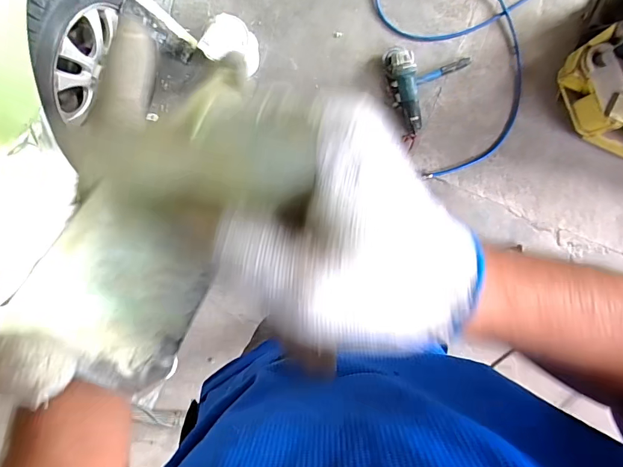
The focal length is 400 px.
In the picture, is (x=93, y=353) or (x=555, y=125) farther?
(x=555, y=125)

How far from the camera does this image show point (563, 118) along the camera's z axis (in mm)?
1330

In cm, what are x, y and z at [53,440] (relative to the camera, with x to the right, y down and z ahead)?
(-14.9, 11.9, 23.0)

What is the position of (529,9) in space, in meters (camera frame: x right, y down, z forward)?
(0.765, -0.785, 1.401)

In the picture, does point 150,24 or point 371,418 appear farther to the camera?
point 150,24

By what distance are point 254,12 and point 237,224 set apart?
146.4 centimetres

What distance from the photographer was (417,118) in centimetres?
129.0

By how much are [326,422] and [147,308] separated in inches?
6.05

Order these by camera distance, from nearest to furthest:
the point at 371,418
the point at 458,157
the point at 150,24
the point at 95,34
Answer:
the point at 371,418 < the point at 95,34 < the point at 150,24 < the point at 458,157

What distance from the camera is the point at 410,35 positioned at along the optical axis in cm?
138.7

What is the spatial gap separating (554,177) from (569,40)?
1.606ft

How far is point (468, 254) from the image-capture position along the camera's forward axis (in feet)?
0.54

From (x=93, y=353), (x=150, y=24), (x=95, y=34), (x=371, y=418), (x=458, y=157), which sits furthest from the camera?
(x=458, y=157)

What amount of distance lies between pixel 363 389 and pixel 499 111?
4.313 feet

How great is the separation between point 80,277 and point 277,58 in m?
1.41

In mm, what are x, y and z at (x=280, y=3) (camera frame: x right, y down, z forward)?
(-106, -790, 1372)

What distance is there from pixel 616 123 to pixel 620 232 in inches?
15.48

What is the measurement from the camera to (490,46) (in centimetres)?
136.7

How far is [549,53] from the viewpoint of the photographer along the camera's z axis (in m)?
1.39

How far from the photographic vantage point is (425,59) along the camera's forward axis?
1383mm

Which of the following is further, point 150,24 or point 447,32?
point 447,32

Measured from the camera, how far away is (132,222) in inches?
6.91

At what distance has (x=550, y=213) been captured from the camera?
1336 mm
